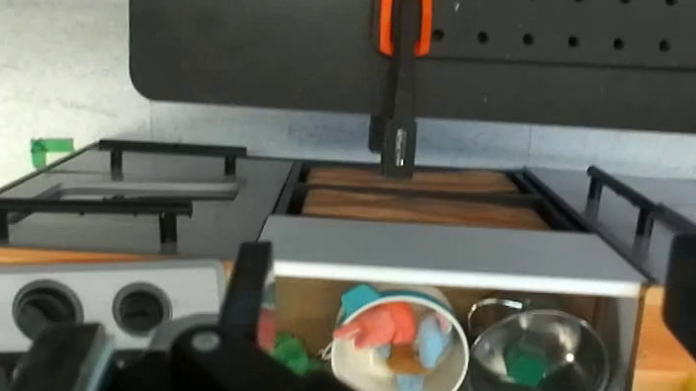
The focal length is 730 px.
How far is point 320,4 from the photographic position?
43.6cm

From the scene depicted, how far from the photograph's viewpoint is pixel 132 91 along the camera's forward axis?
1145 millimetres

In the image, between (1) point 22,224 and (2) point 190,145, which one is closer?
(1) point 22,224

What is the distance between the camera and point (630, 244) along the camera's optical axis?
2.448 feet

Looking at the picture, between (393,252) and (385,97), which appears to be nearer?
(385,97)

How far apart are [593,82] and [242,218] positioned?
0.450 metres

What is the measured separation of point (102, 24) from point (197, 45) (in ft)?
2.470

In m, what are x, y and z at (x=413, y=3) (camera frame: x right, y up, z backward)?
(0.038, 0.110, -0.415)

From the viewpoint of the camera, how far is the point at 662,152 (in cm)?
119.6

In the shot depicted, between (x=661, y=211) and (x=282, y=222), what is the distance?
412mm

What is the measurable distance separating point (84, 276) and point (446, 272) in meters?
0.307

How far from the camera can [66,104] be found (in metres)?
1.150

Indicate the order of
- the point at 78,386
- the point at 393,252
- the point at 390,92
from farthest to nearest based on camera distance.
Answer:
the point at 393,252
the point at 390,92
the point at 78,386

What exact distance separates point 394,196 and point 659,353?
16.93 inches

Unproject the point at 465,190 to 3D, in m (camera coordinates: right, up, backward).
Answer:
(0.168, 0.008, -1.036)

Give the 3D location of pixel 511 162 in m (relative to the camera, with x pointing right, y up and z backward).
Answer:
(0.273, 0.056, -1.207)

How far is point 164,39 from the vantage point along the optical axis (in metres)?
0.445

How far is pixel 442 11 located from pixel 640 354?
14.59 inches

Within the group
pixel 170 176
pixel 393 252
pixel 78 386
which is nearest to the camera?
pixel 78 386

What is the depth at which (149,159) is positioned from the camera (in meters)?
1.091

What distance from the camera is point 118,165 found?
1.031 meters

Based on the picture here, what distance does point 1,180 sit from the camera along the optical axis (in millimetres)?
1183

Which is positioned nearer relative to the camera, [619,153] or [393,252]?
[393,252]
